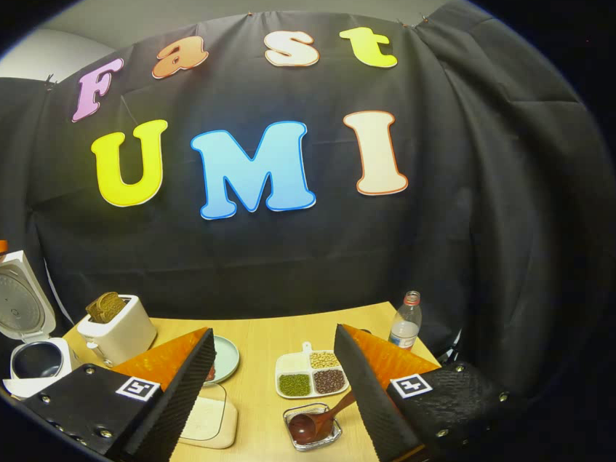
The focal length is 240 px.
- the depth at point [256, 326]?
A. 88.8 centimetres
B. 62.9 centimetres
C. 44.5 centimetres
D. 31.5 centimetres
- B. 62.9 centimetres
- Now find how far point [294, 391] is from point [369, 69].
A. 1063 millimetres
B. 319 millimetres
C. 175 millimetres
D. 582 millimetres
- A. 1063 millimetres
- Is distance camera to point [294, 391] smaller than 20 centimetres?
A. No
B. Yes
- A. No
